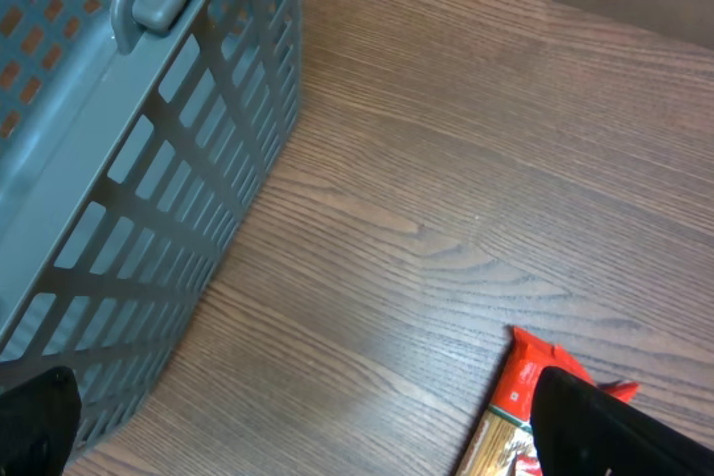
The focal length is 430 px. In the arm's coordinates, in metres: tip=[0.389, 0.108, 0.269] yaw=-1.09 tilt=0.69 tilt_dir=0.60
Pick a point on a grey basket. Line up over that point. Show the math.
Grey basket: at (81, 138)
Spot straight below the gripper: (329, 353)
Offset right in the picture ≈ -0.060 m
Offset up in the picture ≈ 0.064 m
Picture right, in the arm's axes = (cos(yaw), sin(yaw)) = (cos(-1.09), sin(-1.09)) = (0.462, -0.887)
Picture up, in the arm's axes = (-sin(yaw), cos(yaw)) = (0.887, 0.462)
Move = offset right · picture right + offset up · picture up = -0.060 · (0.462, -0.887) + 0.064 · (0.887, 0.462) = (0.029, 0.083) m
Goal = tip + move = (0.389, 0.108) + (0.029, 0.083) = (0.418, 0.191) m
Length of the move = √(0.029² + 0.083²) = 0.088 m
Lined up already (within 0.02 m)? 0.088 ≥ 0.02, so no
